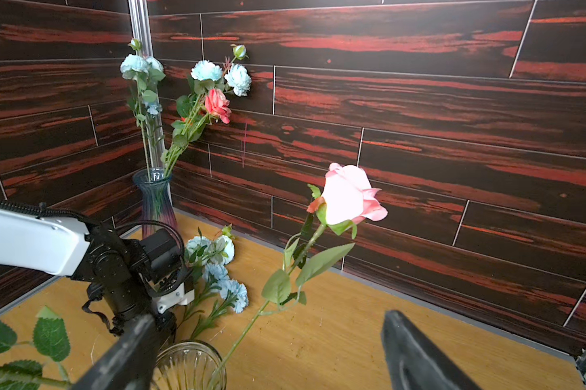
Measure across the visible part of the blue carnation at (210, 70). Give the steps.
Physical size ≈ 7.1 cm
Endpoints: (191, 69), (222, 71)
Size in pixels = √((222 - 191)² + (71 - 69)²) = 31 px
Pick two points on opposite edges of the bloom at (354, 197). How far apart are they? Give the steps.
Physical size ≈ 4.7 cm
Endpoints: (342, 221), (366, 175)
Size in pixels = √((366 - 342)² + (221 - 175)²) = 52 px
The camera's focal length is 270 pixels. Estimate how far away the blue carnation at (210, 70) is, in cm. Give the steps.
Depth = focal length × physical size / size in pixels = 270 × 7.1 / 31 = 61.8 cm
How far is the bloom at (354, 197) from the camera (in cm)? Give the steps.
Depth = focal length × physical size / size in pixels = 270 × 4.7 / 52 = 24.4 cm
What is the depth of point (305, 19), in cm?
58.8
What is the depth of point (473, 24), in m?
0.46
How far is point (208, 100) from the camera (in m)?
0.64
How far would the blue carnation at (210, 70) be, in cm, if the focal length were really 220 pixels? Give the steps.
Depth = focal length × physical size / size in pixels = 220 × 7.1 / 31 = 50.4 cm
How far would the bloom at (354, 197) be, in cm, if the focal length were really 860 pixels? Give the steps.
Depth = focal length × physical size / size in pixels = 860 × 4.7 / 52 = 77.7 cm
